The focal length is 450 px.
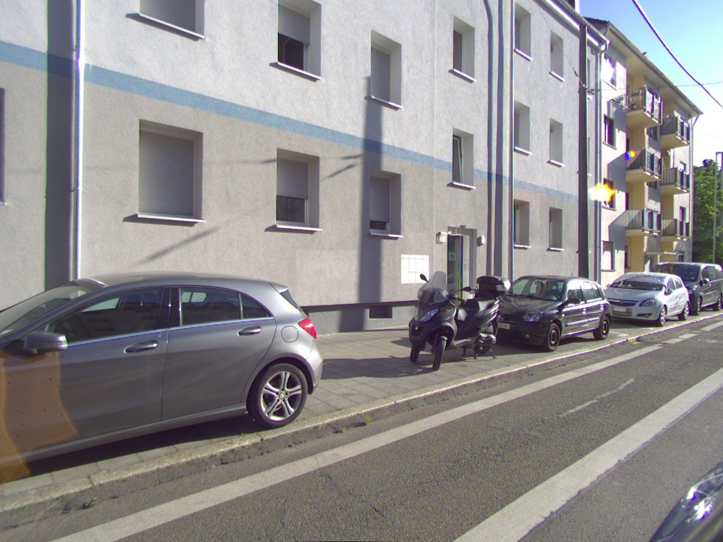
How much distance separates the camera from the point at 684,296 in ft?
46.6

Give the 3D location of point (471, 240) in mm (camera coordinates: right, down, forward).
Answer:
(3263, -862, 13435)

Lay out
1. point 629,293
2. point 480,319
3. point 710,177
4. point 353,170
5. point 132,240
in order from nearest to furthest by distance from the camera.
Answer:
point 132,240
point 480,319
point 353,170
point 629,293
point 710,177

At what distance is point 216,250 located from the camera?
25.5 ft

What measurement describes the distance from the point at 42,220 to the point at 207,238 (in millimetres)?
2396

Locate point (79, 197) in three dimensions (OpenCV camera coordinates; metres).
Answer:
(-4.02, -1.01, 6.22)

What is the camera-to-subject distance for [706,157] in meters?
41.4

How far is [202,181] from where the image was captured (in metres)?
7.62

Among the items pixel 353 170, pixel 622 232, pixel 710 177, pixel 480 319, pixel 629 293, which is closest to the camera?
pixel 480 319

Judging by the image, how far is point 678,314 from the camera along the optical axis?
1571 centimetres

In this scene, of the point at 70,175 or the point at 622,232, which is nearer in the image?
the point at 70,175

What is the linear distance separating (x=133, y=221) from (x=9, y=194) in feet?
5.14

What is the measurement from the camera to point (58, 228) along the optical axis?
6169 millimetres

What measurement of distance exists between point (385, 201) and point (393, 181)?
0.55 meters

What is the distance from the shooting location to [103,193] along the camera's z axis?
655 cm

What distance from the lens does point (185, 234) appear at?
7.39 metres

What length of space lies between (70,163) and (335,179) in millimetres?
4920

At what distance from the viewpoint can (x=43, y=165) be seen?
6037mm

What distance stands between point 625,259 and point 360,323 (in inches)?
674

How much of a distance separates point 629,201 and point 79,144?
76.3ft

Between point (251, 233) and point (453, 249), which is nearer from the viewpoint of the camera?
point (251, 233)

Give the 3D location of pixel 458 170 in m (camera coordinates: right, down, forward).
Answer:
(2.93, -2.93, 13.73)

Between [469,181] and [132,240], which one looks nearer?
[132,240]
